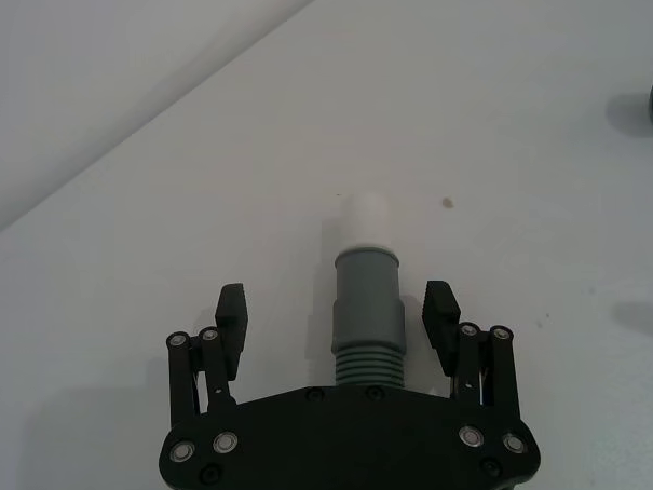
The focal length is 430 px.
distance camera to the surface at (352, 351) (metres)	0.153
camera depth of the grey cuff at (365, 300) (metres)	0.160
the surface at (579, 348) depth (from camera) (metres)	0.163
